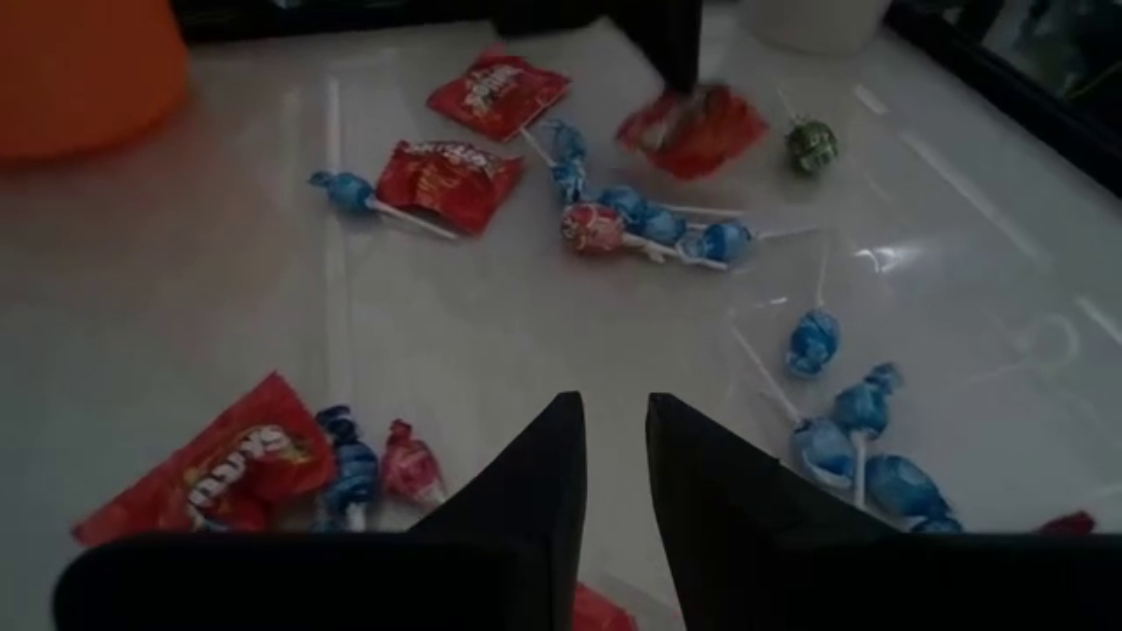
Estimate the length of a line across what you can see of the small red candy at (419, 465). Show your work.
Physical size ≈ 2.1 cm
Edges: (385, 457), (439, 471)
Size in pixels = √((439 - 385)² + (471 - 457)²) = 56 px
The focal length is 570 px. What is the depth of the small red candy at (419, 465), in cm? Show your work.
Distance from the camera = focal length · physical size / size in pixels = 570 · 2.1 / 56 = 21.4 cm
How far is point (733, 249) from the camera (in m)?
0.292
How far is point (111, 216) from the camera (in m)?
0.308
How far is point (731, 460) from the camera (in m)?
0.076
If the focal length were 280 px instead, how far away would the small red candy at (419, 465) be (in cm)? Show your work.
Distance from the camera = focal length · physical size / size in pixels = 280 · 2.1 / 56 = 10.5 cm
